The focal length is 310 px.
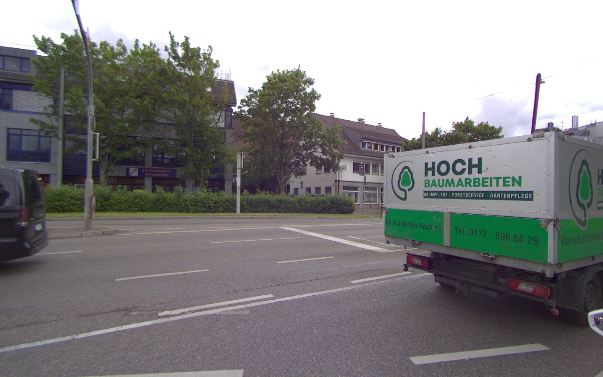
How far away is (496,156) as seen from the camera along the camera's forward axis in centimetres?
261

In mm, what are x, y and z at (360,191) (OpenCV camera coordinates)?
(736, 5, 4009)

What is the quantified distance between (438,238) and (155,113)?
2688cm

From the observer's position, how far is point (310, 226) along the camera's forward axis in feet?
42.9

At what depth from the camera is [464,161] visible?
2815 mm

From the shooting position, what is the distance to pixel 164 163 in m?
30.6

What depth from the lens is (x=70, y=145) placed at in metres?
25.2

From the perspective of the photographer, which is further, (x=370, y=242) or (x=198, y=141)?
(x=198, y=141)

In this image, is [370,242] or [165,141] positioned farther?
[165,141]

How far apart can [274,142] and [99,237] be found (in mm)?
25771

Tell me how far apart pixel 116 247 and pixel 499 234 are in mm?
8195

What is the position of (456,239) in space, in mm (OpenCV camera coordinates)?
(1418, 436, 2871)

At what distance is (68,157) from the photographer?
28.3 meters

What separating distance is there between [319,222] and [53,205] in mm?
10399

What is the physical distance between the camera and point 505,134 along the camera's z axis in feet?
8.36

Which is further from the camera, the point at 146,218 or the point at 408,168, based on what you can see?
the point at 146,218

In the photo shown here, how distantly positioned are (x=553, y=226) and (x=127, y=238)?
9.86 metres

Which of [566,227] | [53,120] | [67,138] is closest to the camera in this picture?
[566,227]

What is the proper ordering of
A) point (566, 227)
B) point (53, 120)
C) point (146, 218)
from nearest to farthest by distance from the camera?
1. point (566, 227)
2. point (146, 218)
3. point (53, 120)

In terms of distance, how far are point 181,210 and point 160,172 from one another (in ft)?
43.8

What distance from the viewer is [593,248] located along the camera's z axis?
3462mm

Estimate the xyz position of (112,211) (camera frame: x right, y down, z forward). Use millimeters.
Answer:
(-9956, 1034, 16117)

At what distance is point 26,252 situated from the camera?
5.29m
